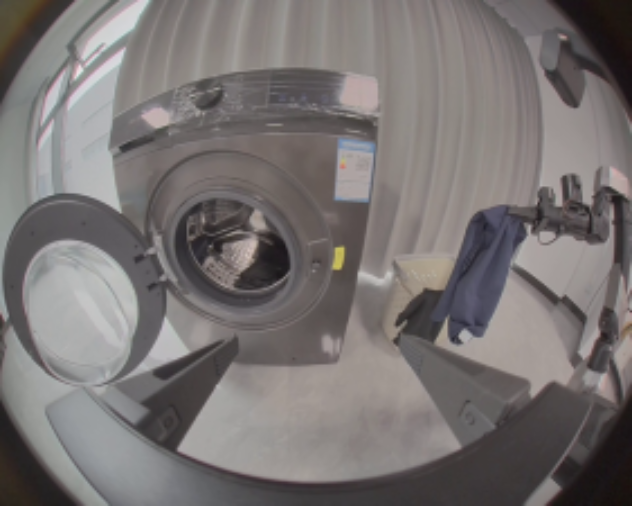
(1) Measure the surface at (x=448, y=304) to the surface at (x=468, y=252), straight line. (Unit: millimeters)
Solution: 148 mm
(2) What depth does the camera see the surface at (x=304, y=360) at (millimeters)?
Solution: 544 mm
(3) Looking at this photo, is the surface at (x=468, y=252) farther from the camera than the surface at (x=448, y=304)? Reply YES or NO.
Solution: NO
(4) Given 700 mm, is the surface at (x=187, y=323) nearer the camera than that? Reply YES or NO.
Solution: YES
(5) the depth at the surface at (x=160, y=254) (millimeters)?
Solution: 332 mm
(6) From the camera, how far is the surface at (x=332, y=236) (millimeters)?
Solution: 334 mm
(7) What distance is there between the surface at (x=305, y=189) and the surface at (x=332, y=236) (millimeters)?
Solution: 103 mm
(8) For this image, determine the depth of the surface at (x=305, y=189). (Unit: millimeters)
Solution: 293 mm
